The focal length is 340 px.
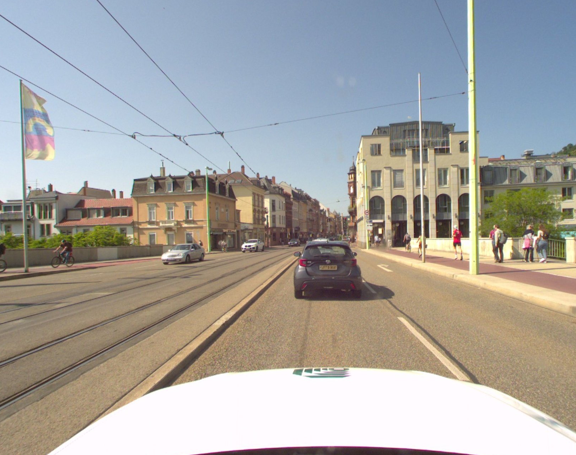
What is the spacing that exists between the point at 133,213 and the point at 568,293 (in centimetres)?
5219

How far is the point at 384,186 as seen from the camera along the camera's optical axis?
44081mm

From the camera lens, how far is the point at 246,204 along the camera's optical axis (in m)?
68.2

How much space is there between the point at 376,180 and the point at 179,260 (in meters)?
28.8

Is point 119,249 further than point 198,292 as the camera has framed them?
Yes

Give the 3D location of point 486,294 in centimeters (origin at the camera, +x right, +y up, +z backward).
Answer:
(525, -175, -861)

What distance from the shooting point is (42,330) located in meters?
6.12

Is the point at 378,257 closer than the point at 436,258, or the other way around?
the point at 436,258

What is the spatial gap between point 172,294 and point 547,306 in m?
9.19

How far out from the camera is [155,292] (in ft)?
33.5

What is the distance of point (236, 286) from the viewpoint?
10678 millimetres

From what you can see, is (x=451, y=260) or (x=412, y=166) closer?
(x=451, y=260)

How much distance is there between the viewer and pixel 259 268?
1781 cm

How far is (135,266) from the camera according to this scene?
2409 cm

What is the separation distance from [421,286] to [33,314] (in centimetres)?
985

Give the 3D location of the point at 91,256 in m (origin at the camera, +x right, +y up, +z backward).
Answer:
(-16.04, -2.45, -29.87)

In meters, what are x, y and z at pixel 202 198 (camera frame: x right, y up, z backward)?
(-11.72, 3.91, -49.05)

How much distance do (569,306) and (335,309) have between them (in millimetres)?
4694

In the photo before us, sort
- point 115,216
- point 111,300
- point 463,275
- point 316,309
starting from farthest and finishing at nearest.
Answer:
point 115,216
point 463,275
point 111,300
point 316,309

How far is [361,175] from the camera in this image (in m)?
47.0

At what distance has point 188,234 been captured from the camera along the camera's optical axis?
163 ft

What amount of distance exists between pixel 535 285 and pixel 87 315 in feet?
34.9

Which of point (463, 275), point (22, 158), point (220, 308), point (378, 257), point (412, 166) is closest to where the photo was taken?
point (220, 308)
